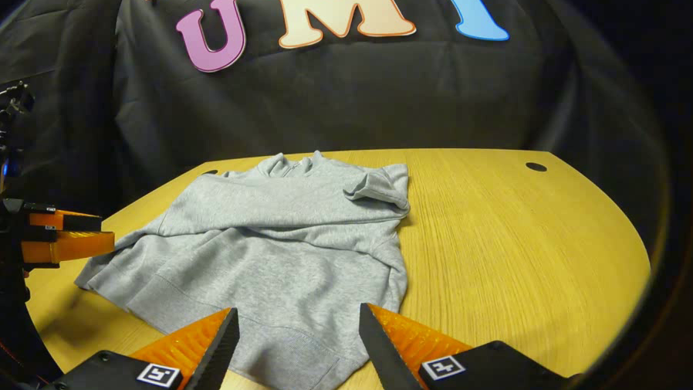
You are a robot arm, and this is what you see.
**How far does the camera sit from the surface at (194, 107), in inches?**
approximately 27 inches

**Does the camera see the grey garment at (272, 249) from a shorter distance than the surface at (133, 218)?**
yes

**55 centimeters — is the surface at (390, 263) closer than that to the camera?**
yes

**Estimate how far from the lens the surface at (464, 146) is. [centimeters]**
approximately 62 centimeters

